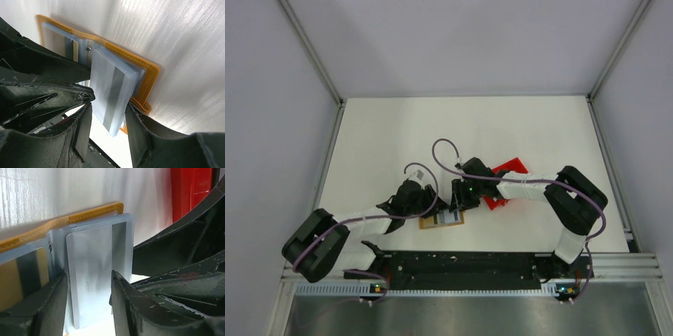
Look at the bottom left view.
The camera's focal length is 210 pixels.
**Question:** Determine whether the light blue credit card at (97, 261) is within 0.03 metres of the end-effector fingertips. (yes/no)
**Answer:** yes

